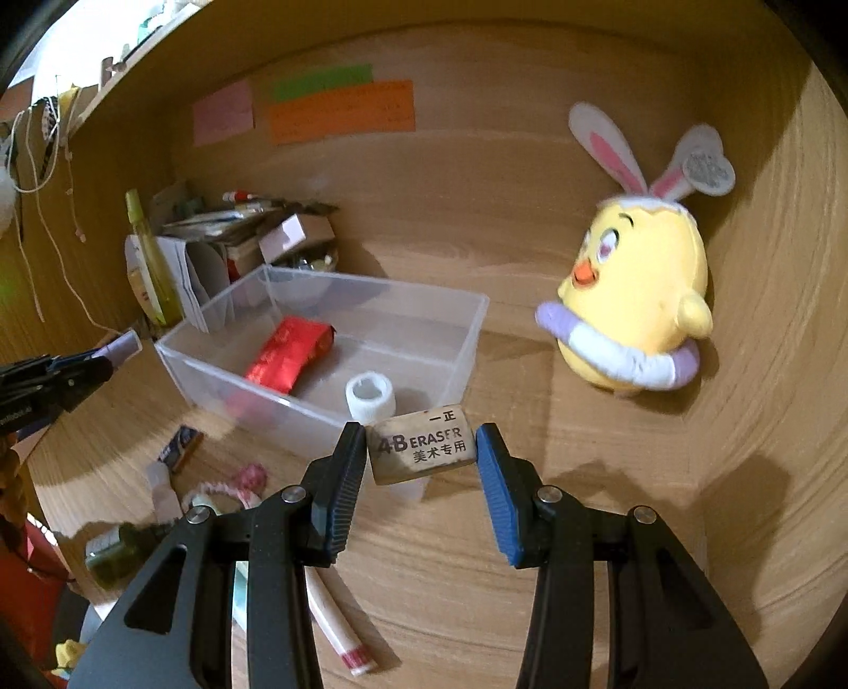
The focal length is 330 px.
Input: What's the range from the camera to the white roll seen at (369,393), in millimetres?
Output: I'd estimate 258 millimetres.
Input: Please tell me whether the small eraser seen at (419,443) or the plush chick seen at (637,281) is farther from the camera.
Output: The plush chick is the farther one.
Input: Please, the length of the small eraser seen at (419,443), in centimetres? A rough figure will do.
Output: My estimate is 4 centimetres.
